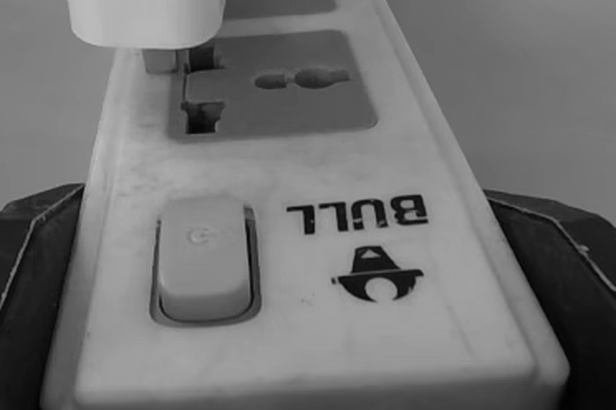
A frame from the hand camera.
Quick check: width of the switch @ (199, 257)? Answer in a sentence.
That'd be about 1.1 centimetres.
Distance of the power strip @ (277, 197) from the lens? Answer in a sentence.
It's 8.6 centimetres away.
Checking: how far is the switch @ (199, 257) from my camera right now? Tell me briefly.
Around 7.5 centimetres.
